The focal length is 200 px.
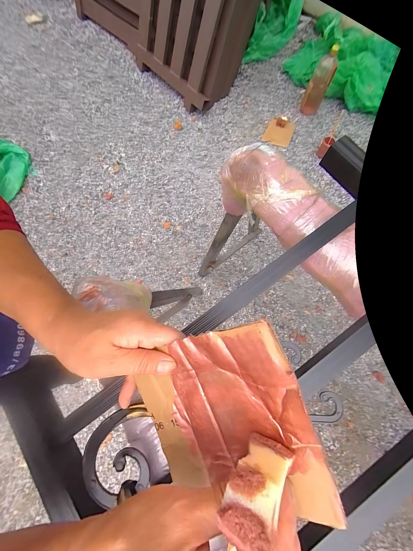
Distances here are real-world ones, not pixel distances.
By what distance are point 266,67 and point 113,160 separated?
123.2cm

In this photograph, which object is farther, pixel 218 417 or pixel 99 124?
pixel 99 124

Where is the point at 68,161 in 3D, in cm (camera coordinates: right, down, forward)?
(-71.7, -58.9, 105.1)

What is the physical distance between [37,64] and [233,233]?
140.1 centimetres

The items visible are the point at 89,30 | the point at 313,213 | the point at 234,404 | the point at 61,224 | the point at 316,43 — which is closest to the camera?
the point at 234,404

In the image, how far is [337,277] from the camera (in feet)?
1.061

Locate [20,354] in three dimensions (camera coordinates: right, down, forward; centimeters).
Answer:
(-39.3, 16.6, 42.8)

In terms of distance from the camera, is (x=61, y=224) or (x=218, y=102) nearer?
(x=61, y=224)

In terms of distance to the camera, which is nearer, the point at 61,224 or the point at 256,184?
the point at 256,184

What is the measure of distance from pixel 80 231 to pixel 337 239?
1.072 metres

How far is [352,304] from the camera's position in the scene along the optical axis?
323 millimetres

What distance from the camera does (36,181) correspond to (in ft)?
3.361

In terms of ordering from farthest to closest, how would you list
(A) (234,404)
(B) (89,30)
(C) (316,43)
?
(C) (316,43), (B) (89,30), (A) (234,404)

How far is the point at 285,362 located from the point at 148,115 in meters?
1.425

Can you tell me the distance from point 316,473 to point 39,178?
56.31 inches

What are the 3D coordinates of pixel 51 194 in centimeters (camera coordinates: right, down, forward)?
(-77.7, -40.5, 101.8)

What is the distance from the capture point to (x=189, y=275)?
95.2 cm

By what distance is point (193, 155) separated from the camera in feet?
3.639

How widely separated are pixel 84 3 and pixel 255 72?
1.003 meters

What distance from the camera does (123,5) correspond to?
103.6 cm

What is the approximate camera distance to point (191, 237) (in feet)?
3.283

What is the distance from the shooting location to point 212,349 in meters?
0.170

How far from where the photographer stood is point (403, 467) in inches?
9.03
